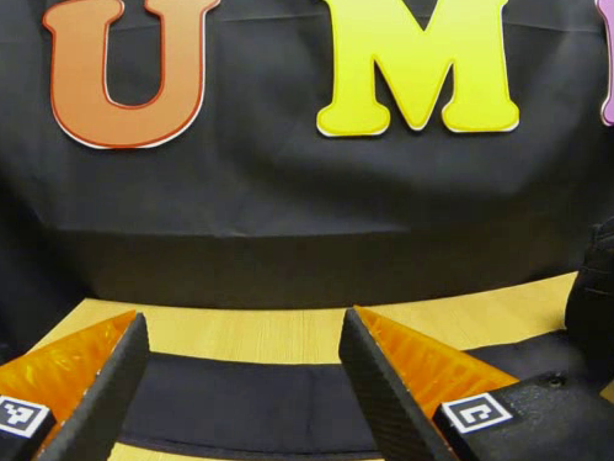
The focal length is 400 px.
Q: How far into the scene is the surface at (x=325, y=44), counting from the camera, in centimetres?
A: 27.6
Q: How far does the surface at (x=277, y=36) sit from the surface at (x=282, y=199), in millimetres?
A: 153
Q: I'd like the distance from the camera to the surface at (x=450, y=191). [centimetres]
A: 34.5
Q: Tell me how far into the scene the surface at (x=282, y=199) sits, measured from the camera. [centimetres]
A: 33.5
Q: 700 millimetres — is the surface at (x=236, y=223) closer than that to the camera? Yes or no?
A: Yes.
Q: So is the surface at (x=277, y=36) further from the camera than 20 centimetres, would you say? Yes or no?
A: Yes.
